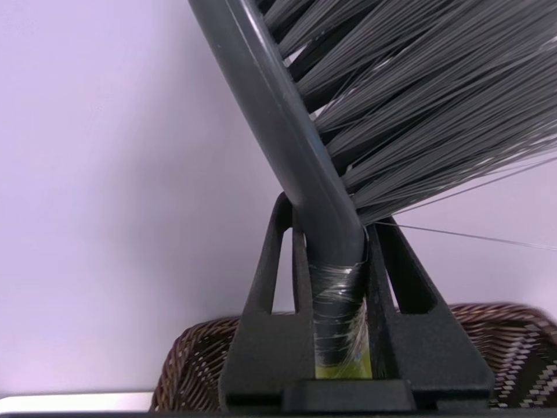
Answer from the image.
3D dist the point at (238, 312) to the point at (436, 208): 6.9in
the point at (238, 312) to the point at (456, 197) depth separation: 2.8in
the point at (258, 156) camera depth: 9.3in
the point at (270, 189) camera depth: 9.8in
camera range to the point at (436, 208): 9.7in
spatial distance the point at (258, 156) to the point at (270, 189): 1.0in
depth of the point at (268, 125): 3.9in
